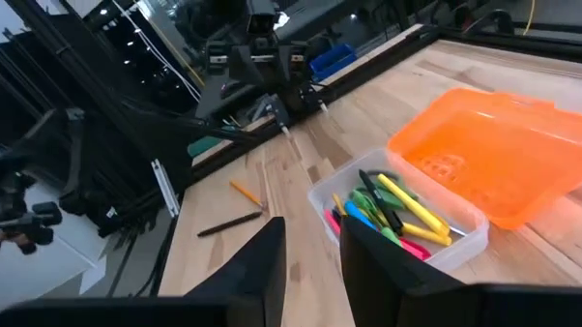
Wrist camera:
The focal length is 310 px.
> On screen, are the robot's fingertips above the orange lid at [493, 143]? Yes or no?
No.
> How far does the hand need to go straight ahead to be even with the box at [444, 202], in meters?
Roughly 0.215 m.
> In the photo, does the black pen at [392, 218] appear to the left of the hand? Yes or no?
no
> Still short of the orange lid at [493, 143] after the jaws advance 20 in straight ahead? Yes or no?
no
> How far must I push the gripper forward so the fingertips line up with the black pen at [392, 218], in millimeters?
Roughly 229 mm.
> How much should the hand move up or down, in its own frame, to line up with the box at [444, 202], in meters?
The up/down offset of the box at [444, 202] from the tool axis, in the gripper frame, is 0.093 m down.
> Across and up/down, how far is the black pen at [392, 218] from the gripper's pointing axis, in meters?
The gripper should go 0.118 m right and 0.120 m down.
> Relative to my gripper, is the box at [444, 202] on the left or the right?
Right!
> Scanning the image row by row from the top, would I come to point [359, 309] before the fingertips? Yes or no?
No.
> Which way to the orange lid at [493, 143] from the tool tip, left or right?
Right, no doubt.
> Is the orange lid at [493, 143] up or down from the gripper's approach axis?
It's down.
